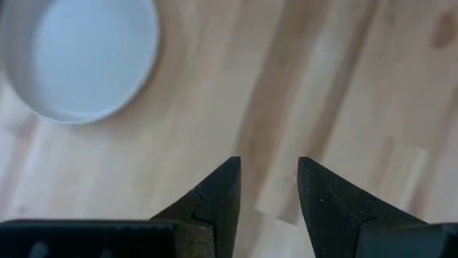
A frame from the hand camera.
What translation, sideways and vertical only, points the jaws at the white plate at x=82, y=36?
Left 20 centimetres / up 5 centimetres.
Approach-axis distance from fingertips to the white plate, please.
22 centimetres.
